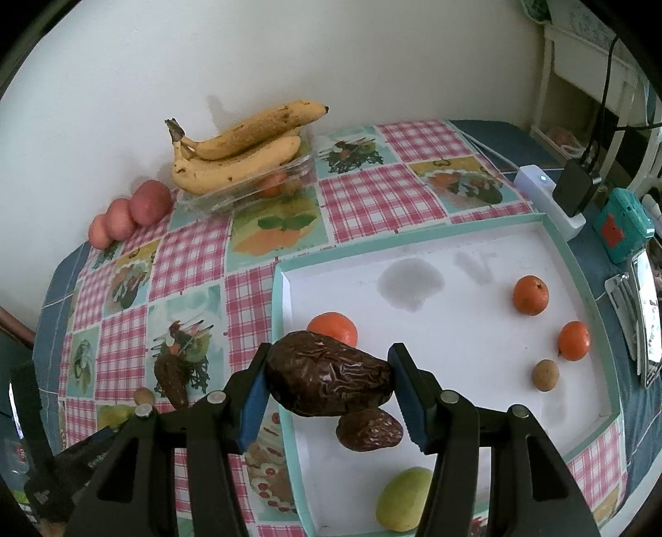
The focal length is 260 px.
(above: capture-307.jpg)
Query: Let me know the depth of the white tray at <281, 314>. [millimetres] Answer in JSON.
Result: {"answer_mm": 204}
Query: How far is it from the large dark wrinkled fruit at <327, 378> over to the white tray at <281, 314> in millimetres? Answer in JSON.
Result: {"answer_mm": 120}
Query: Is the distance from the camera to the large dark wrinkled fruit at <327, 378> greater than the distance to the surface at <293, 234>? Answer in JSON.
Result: {"answer": false}
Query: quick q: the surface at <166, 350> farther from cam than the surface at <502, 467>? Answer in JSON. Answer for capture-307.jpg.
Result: {"answer": true}
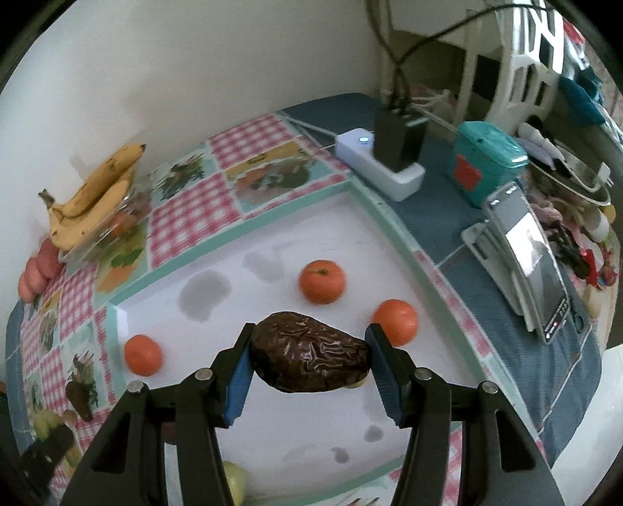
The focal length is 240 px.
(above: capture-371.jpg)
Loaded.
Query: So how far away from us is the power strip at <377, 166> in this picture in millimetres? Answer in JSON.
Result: {"answer_mm": 240}
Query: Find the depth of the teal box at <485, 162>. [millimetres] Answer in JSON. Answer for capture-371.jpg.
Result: {"answer_mm": 186}
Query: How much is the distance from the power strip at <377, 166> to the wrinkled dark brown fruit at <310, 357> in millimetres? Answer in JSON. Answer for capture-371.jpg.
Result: {"answer_mm": 222}
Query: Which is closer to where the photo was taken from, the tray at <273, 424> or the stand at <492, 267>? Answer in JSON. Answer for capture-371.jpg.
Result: {"answer": "tray"}
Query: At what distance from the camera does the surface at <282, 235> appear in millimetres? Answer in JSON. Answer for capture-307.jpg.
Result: {"answer_mm": 269}
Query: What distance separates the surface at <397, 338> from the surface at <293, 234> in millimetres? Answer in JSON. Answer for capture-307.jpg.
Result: {"answer_mm": 152}
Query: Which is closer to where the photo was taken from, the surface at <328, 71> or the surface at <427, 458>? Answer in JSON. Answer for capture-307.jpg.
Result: {"answer": "surface at <427, 458>"}
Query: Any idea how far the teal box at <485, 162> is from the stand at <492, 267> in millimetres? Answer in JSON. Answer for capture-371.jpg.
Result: {"answer_mm": 113}
